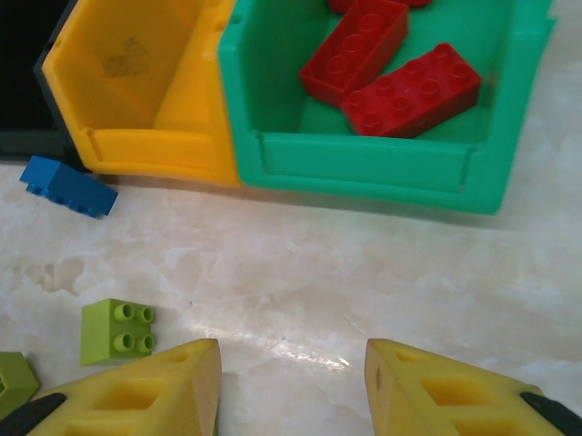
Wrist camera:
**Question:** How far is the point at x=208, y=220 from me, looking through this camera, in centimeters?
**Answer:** 22.6 centimeters

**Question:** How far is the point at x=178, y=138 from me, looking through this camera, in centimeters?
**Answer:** 19.4 centimeters

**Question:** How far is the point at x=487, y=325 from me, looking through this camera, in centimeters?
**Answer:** 15.4 centimeters

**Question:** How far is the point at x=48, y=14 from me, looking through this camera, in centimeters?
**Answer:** 30.4 centimeters

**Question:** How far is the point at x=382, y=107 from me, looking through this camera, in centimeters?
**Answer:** 18.2 centimeters

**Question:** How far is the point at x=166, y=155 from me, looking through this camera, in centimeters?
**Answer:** 20.3 centimeters

